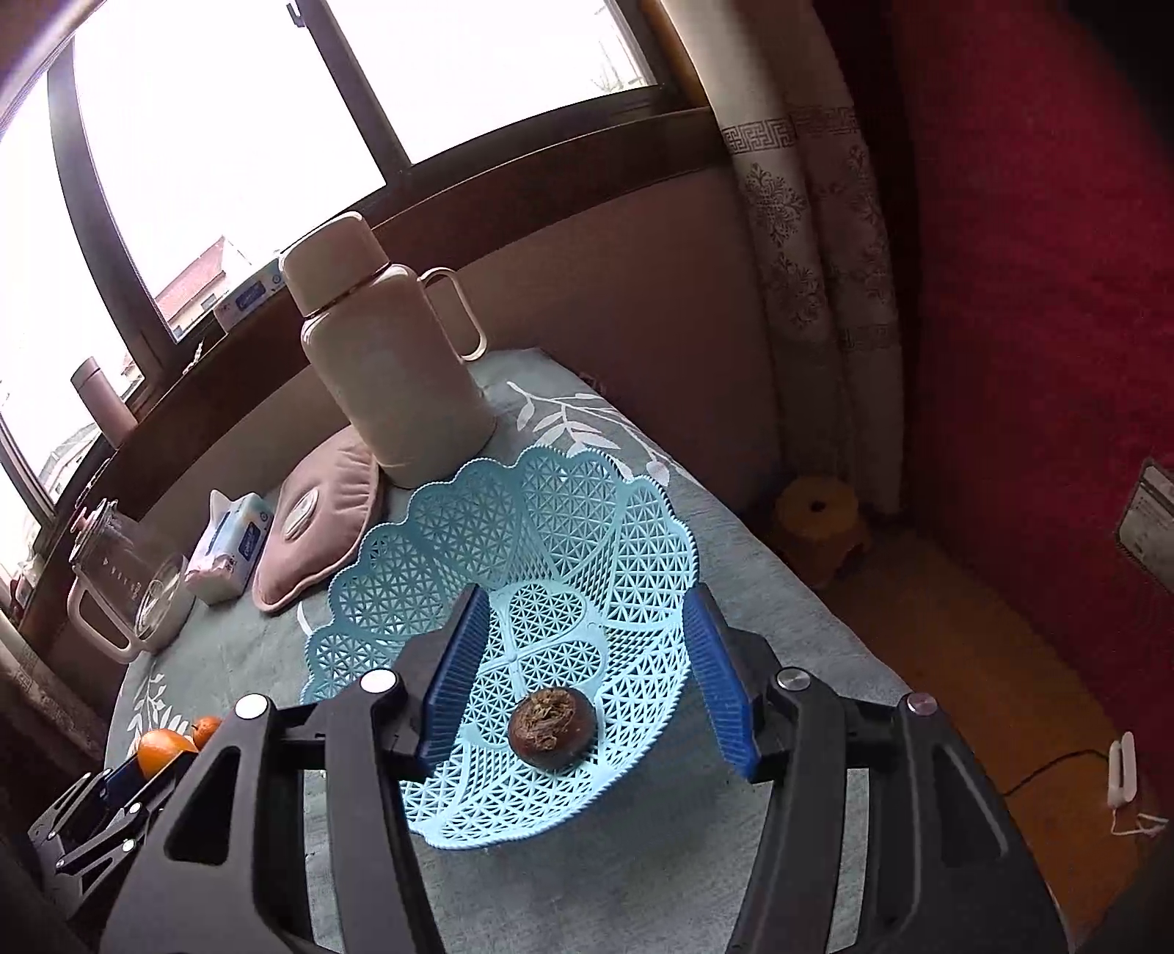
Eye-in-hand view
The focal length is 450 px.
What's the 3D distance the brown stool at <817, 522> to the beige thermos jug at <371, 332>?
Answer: about 88.2 cm
